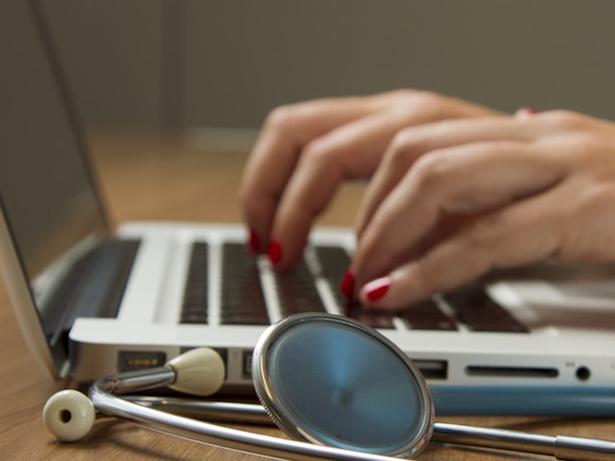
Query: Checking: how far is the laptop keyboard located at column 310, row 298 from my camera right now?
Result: 50.5 cm
